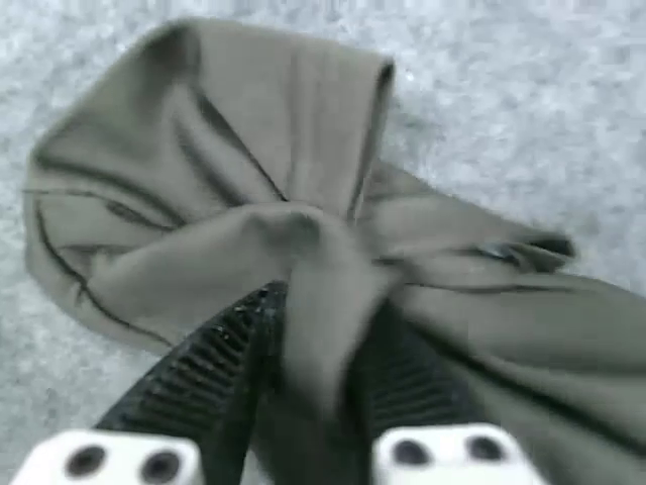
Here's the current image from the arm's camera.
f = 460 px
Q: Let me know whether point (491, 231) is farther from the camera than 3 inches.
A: Yes
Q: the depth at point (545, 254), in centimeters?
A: 12.6 centimeters
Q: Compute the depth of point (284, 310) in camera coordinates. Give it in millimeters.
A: 127 millimeters
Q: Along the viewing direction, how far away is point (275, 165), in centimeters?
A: 12.6 centimeters
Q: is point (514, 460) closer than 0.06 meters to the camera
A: No
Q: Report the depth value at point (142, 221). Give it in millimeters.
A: 131 millimeters
